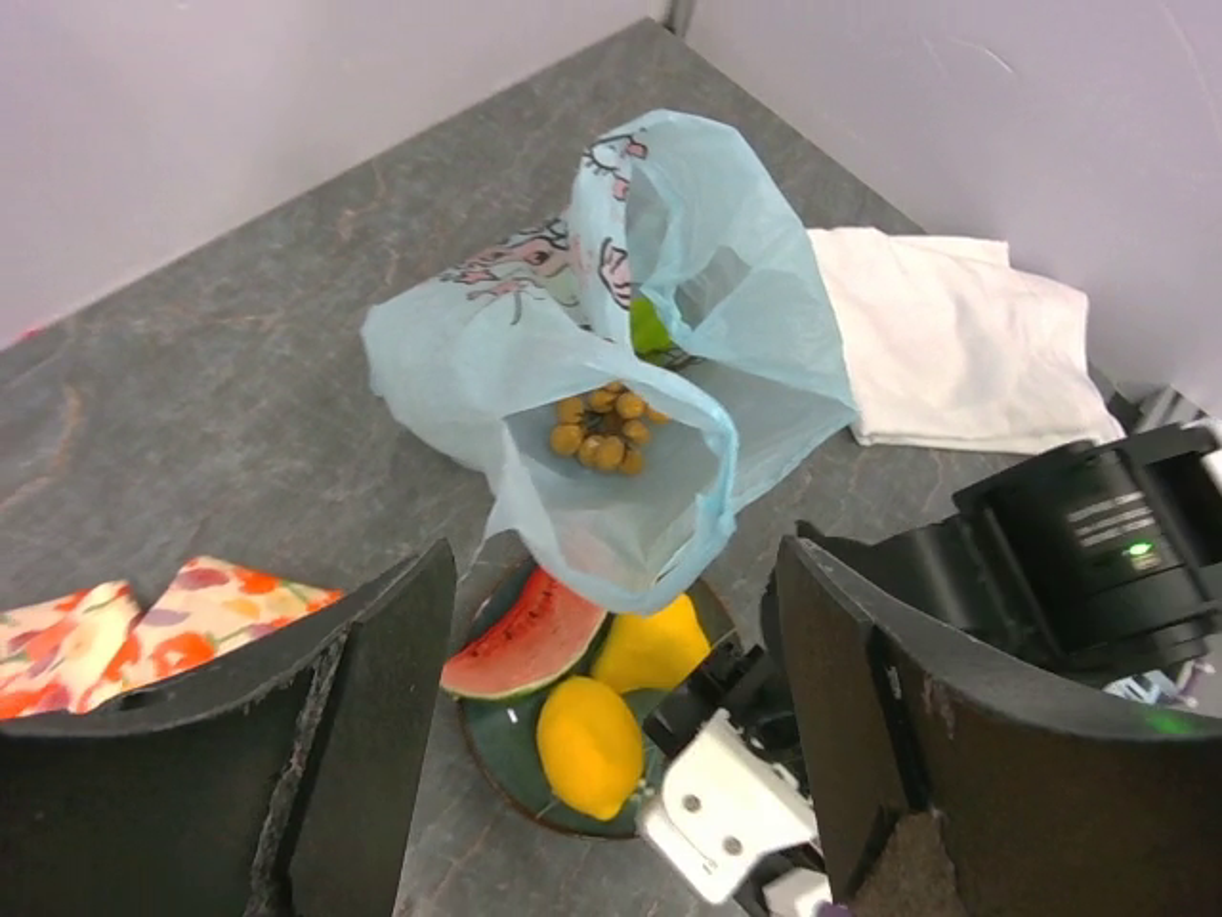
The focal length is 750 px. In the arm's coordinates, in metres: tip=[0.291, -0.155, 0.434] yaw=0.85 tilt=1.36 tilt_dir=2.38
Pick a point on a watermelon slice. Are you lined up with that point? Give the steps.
Watermelon slice: at (548, 629)
Going straight down, the gripper lands at: (522, 763)
Error right in the picture ≈ 0.013 m
Error up in the picture ≈ 0.084 m
Picture right, in the arm's axes = (cos(yaw), sin(yaw)) = (cos(0.85), sin(0.85)) = (0.660, 0.751)
Picture up, in the arm's axes = (-sin(yaw), cos(yaw)) = (-0.751, 0.660)
Move = error right × picture right + error up × picture up = 0.013 × (0.660, 0.751) + 0.084 × (-0.751, 0.660) = (-0.055, 0.065) m
New position = tip + move = (0.291, -0.155) + (-0.055, 0.065) = (0.236, -0.090) m
Distance to move = √((-0.055)² + 0.065²) = 0.085 m
Lined up (within 0.02 m)? 0.085 ≥ 0.02, so no
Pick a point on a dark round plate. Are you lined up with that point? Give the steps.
Dark round plate: at (499, 726)
Going straight down, the gripper lands at: (522, 763)
Error right in the picture ≈ -0.017 m
Error up in the picture ≈ 0.024 m
Picture right, in the arm's axes = (cos(yaw), sin(yaw)) = (cos(0.85), sin(0.85)) = (0.660, 0.751)
Picture up, in the arm's axes = (-sin(yaw), cos(yaw)) = (-0.751, 0.660)
Move = error right × picture right + error up × picture up = -0.017 × (0.660, 0.751) + 0.024 × (-0.751, 0.660) = (-0.029, 0.003) m
New position = tip + move = (0.291, -0.155) + (-0.029, 0.003) = (0.262, -0.152) m
Distance to move = √((-0.029)² + 0.003²) = 0.029 m
Lined up (within 0.02 m)? 0.029 ≥ 0.02, so no
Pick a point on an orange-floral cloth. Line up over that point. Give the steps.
Orange-floral cloth: at (218, 606)
Going straight down, the gripper lands at: (522, 763)
Error right in the picture ≈ -0.208 m
Error up in the picture ≈ 0.093 m
Picture right, in the arm's axes = (cos(yaw), sin(yaw)) = (cos(0.85), sin(0.85)) = (0.660, 0.751)
Picture up, in the arm's axes = (-sin(yaw), cos(yaw)) = (-0.751, 0.660)
Move = error right × picture right + error up × picture up = -0.208 × (0.660, 0.751) + 0.093 × (-0.751, 0.660) = (-0.207, -0.095) m
New position = tip + move = (0.291, -0.155) + (-0.207, -0.095) = (0.084, -0.250) m
Distance to move = √((-0.207)² + (-0.095)²) = 0.228 m
Already lined up (within 0.02 m)? 0.228 ≥ 0.02, so no
